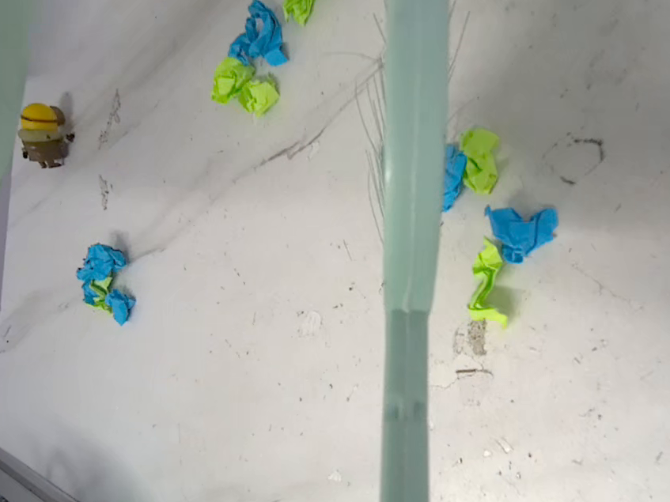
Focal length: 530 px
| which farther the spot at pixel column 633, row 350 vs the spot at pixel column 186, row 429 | spot at pixel column 186, row 429 |
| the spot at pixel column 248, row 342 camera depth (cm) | 33.9 |
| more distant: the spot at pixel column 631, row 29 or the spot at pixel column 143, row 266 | spot at pixel column 143, row 266 |
